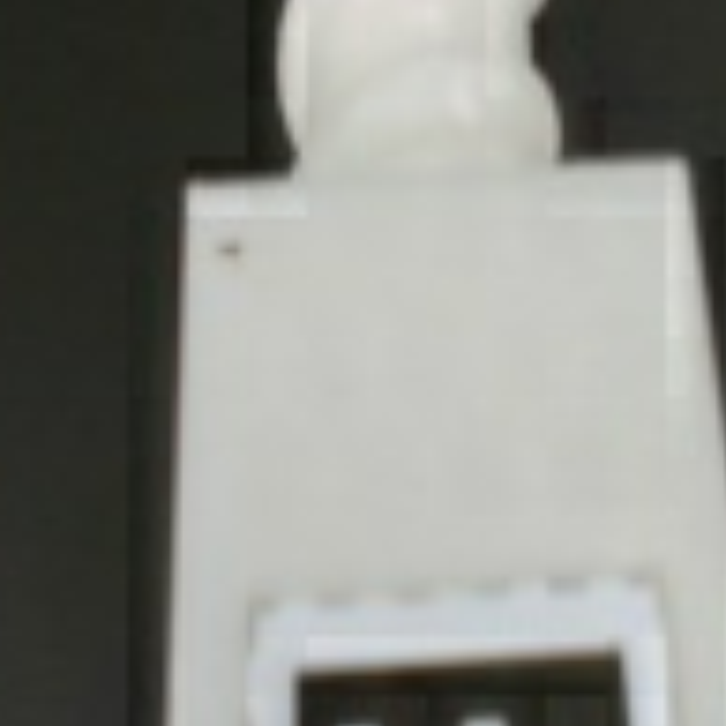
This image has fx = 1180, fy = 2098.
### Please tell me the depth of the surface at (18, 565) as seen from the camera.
~20.8 centimeters

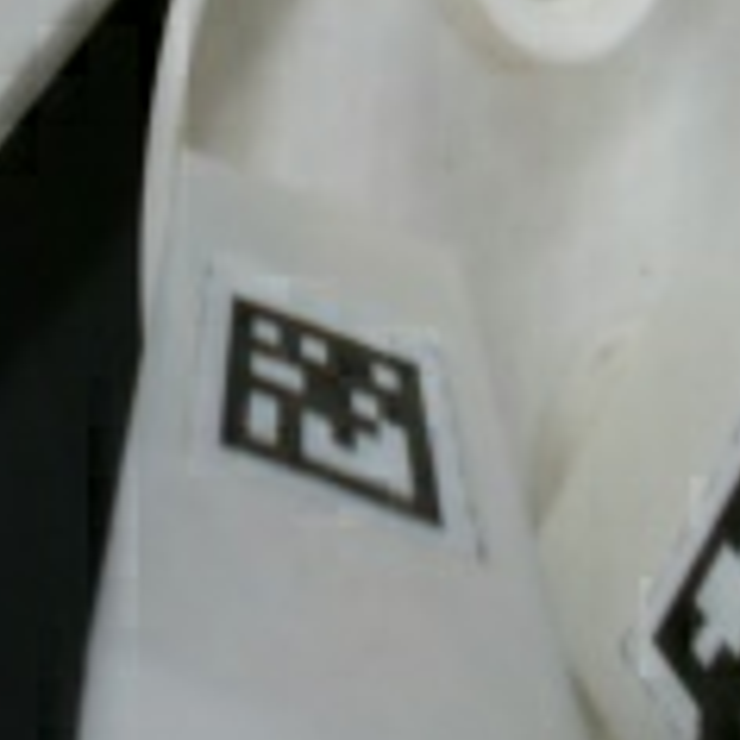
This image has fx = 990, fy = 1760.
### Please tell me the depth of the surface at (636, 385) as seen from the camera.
~13.6 centimeters

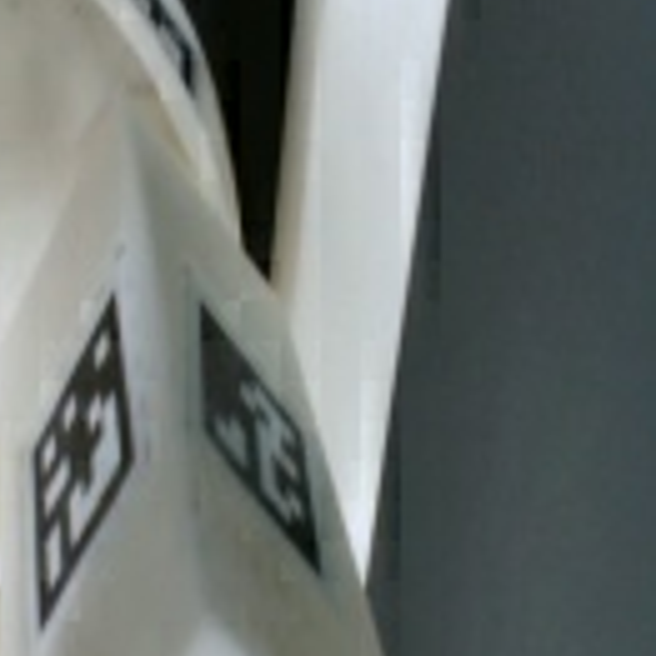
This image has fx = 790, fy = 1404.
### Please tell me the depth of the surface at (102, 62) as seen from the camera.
~14.6 centimeters

